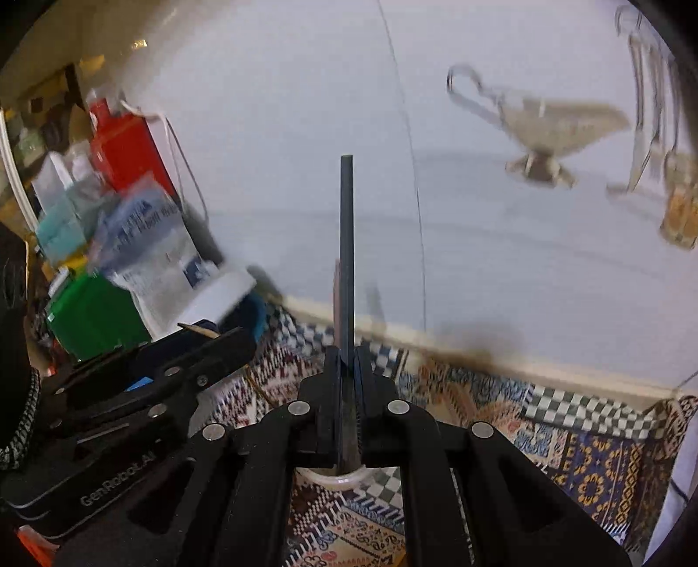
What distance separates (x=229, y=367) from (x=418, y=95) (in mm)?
202

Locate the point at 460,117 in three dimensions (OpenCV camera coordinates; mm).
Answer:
(76, -113, 147)

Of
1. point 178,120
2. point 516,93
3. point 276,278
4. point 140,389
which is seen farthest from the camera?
point 276,278

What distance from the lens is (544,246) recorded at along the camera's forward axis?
173 millimetres

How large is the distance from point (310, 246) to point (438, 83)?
0.754ft

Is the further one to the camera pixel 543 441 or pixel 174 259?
pixel 174 259

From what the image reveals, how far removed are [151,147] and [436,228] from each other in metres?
0.461

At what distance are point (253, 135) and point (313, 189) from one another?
91 millimetres

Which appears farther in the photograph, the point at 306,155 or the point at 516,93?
the point at 306,155

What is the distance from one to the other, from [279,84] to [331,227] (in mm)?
157

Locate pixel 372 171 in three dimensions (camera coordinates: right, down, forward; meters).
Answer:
(0.020, -0.094, 0.213)

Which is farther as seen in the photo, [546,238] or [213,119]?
[213,119]

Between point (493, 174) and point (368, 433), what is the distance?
182 millimetres

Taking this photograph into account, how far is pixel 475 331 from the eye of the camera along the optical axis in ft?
0.902

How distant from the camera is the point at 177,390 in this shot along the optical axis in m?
0.083

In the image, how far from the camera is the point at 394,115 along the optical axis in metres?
0.170

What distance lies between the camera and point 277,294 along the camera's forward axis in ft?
1.467

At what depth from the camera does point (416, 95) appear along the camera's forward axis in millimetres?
151

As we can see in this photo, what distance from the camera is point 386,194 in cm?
22.3

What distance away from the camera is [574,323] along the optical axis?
195 millimetres

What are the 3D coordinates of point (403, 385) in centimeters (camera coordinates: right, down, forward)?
(7.1, 13.1, 32.7)

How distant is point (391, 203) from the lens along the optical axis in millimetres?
227

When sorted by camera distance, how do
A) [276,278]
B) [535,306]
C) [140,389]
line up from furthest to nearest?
[276,278]
[535,306]
[140,389]
